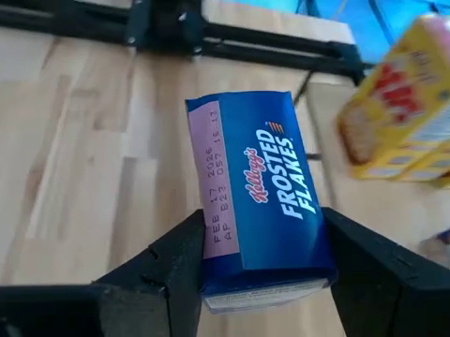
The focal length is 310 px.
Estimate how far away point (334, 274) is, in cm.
8.7
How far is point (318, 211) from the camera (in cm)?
9.4
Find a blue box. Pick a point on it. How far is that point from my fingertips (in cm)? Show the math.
Where the fingertips would meet: pixel (267, 220), depth ≈ 10.9 cm
Blue box: pixel (255, 211), depth ≈ 9.0 cm
Forward = object depth - fingertip depth = 9.0 - 10.9 = -1.9 cm
Right of the fingertips ≈ -0.5 cm
Down from the fingertips ≈ -0.6 cm
Distance = √(forward² + right² + down²) = √((-1.9)² + (-0.5)² + (-0.6)²) = 2.1 cm
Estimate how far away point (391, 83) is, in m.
0.24
